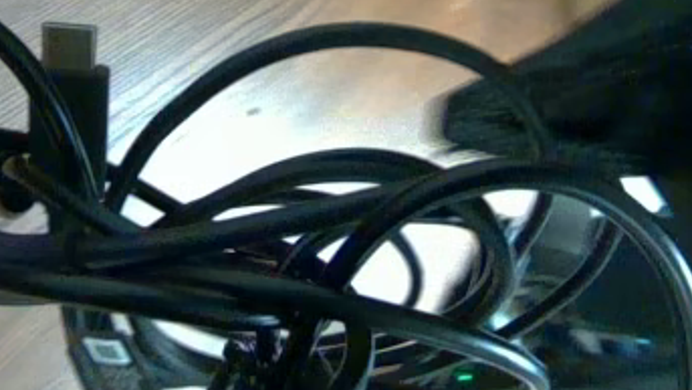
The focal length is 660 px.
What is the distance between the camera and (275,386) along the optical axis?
8.4cm

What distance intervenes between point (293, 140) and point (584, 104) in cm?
22.9

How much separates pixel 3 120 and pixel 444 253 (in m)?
0.411

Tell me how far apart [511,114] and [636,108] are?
3.3 cm

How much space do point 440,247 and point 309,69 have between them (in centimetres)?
23.3

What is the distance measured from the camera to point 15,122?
240 millimetres

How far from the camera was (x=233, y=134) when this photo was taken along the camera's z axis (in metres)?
0.344

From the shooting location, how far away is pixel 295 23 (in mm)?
381

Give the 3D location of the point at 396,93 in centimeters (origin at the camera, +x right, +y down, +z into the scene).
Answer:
(3.6, -7.6, 49.1)

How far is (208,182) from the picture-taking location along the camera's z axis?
13.10 inches

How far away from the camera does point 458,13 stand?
0.573 meters

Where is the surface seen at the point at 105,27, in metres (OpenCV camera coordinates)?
(-0.104, -0.072, 0.270)

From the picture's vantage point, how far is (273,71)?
1.207 ft

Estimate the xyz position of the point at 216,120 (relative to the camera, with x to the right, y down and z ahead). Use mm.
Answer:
(-67, -39, 333)

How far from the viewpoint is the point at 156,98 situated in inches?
11.74

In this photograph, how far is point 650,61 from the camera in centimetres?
17.4

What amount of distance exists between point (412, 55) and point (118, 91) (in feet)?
0.921

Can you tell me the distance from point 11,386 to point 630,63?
0.802ft
